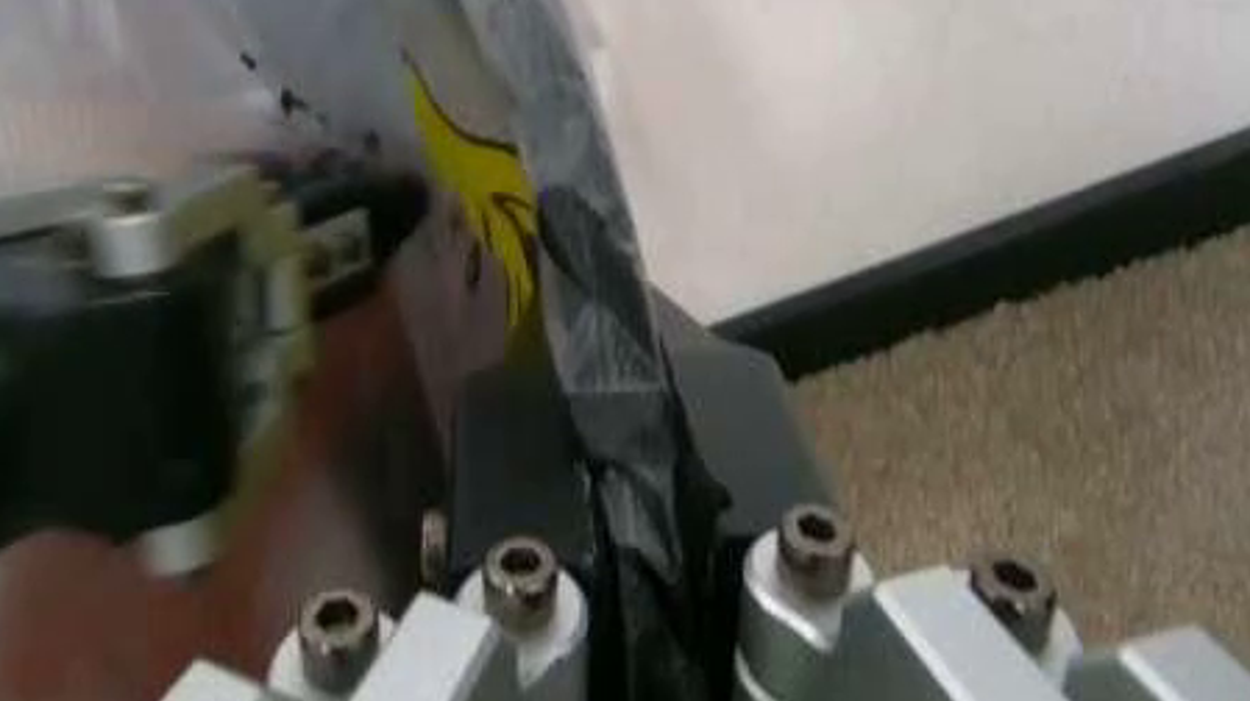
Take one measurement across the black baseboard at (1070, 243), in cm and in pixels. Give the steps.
Real size ≈ 4.4 cm
Edge pixels: (1055, 202), (1083, 277)
Size in the image = sqrt((1083 - 1055)^2 + (277 - 202)^2) = 80 px
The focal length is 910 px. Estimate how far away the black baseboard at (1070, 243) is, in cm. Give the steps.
Distance from the camera = focal length * real size / size in the image = 910 * 4.4 / 80 = 50.1 cm
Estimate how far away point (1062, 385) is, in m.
0.486
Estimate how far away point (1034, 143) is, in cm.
45.9
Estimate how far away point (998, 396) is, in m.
0.497
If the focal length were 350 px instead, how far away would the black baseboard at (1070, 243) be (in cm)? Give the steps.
Distance from the camera = focal length * real size / size in the image = 350 * 4.4 / 80 = 19.3 cm
